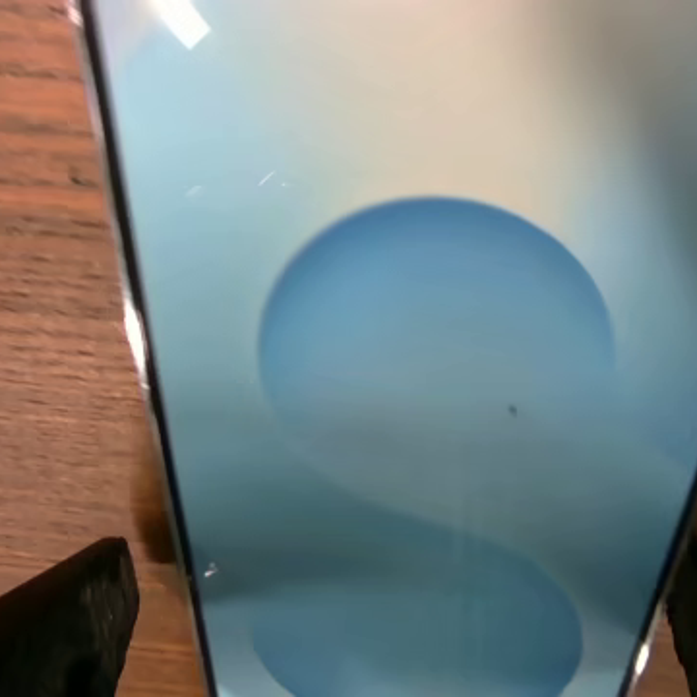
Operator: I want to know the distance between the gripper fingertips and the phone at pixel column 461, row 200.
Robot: The distance separating the phone at pixel column 461, row 200 from the fingertips is 5.7 cm.
